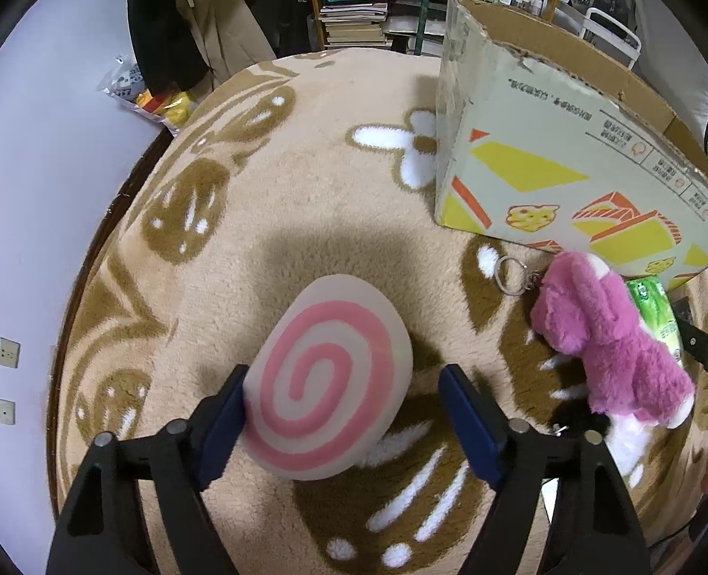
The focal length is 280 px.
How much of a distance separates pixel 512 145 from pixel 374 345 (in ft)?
0.307

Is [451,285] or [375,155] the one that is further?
[375,155]

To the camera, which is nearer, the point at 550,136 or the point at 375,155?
the point at 550,136

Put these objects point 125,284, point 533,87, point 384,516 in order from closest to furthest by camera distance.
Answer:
1. point 533,87
2. point 384,516
3. point 125,284

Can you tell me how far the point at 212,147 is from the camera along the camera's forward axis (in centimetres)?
20.4

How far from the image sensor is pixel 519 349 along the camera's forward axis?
13.7 centimetres

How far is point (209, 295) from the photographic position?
162 millimetres

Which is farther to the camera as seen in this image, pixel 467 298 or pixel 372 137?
pixel 372 137

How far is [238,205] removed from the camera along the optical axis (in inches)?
7.18

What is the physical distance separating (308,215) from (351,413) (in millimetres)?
122

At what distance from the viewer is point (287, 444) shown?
8.6 centimetres

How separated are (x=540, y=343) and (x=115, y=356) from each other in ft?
0.987

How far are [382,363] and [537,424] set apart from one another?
116 mm

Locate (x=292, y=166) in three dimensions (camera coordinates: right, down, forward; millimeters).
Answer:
(-44, -87, 187)

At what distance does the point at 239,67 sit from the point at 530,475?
102.7 centimetres

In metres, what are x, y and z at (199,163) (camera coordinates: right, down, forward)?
(-0.129, -0.106, 0.198)

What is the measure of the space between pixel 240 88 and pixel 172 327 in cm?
29.5

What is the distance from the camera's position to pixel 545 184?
0.333 feet

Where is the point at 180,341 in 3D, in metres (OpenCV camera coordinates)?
(-0.107, 0.033, 0.150)

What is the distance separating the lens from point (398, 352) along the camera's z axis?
0.090 metres

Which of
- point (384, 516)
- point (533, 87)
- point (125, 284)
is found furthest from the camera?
point (125, 284)

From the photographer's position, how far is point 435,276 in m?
0.149

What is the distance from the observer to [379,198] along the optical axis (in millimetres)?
169
